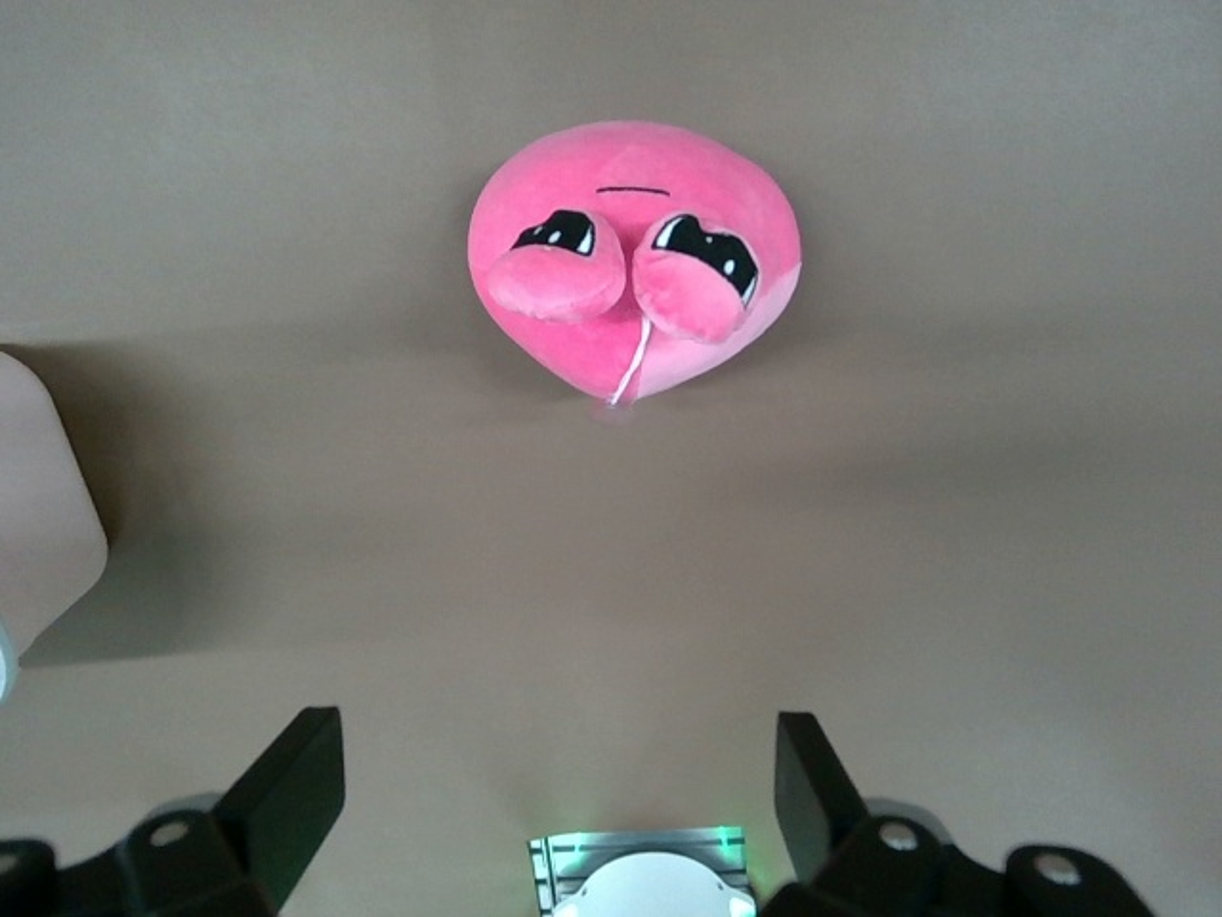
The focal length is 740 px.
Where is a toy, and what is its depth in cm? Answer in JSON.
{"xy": [634, 249], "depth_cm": 33.6}
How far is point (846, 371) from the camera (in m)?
0.511
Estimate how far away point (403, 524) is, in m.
0.557
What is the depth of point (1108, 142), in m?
0.458
